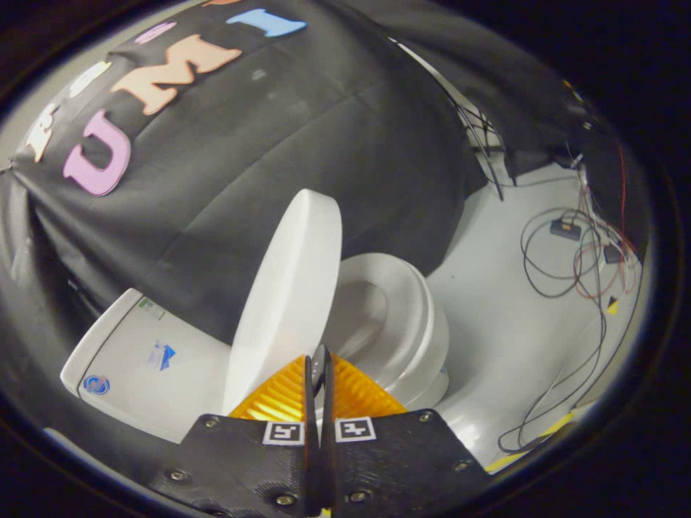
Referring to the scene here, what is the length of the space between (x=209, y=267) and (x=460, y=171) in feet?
3.253

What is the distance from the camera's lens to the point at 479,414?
0.348 meters

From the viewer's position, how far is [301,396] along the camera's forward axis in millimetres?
89

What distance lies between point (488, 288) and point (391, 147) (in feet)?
1.844

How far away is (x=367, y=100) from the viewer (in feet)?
1.755

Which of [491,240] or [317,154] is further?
[491,240]

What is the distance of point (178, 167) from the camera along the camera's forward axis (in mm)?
498

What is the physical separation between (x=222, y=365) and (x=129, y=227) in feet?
1.920

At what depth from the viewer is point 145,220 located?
528 millimetres

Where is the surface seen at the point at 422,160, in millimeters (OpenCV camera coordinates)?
(258, -366, 678)

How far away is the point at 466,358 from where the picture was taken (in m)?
0.505

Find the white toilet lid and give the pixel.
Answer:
(285,288)

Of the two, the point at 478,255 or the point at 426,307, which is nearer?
the point at 426,307

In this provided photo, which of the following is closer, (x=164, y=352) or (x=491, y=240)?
(x=164, y=352)

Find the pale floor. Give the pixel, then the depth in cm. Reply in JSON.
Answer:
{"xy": [494, 316], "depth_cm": 54.5}

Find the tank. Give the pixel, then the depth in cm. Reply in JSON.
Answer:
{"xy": [134, 359], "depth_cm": 25.3}

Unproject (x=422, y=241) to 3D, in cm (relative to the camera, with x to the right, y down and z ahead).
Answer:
(27.2, -7.2, 80.3)

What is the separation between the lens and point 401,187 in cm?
69.2

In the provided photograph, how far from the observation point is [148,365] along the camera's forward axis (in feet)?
0.896

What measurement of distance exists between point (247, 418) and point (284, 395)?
2.4 cm
